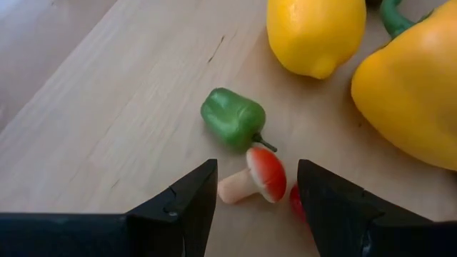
Calling sorted(objects, key=lambda o: o.y) on pixel coordinates with y pointing down, which is last, the mushroom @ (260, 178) or the pepper @ (233, 115)?

the mushroom

Does a band rising from the image's bottom edge touch the mushroom before it touches the pepper @ (233, 115)?

yes

